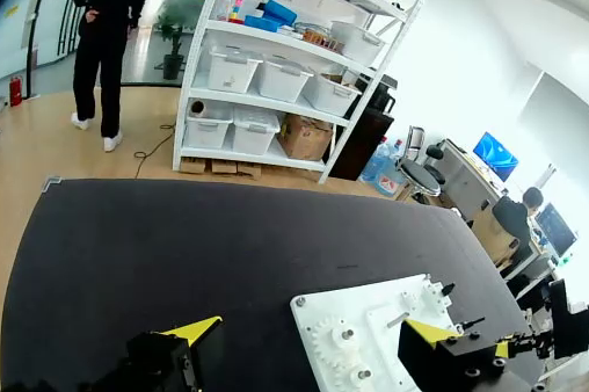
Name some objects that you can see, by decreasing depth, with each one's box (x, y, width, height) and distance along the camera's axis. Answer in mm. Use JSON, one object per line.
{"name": "computer monitor", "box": [474, 132, 44, 49], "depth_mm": 2296}
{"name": "large water bottle", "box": [359, 137, 32, 45], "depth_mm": 1947}
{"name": "large water bottle", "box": [375, 139, 30, 57], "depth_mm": 1873}
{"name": "white metal shelf", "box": [182, 128, 144, 44], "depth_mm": 1588}
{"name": "brown cardboard box", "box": [278, 114, 55, 47], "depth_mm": 1558}
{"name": "white plastic storage bin", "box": [233, 107, 48, 47], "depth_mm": 1340}
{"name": "white plastic storage bin", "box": [304, 74, 58, 43], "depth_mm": 1326}
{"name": "white plastic storage bin", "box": [184, 102, 49, 46], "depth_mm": 1251}
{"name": "white plastic storage bin", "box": [259, 58, 54, 44], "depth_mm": 1169}
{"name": "white plastic storage bin", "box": [332, 21, 52, 45], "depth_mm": 1104}
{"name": "white metal shelf", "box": [206, 20, 169, 57], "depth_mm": 1100}
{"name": "white metal shelf", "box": [189, 72, 160, 54], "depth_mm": 1015}
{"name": "white plastic storage bin", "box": [208, 48, 55, 45], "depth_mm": 1006}

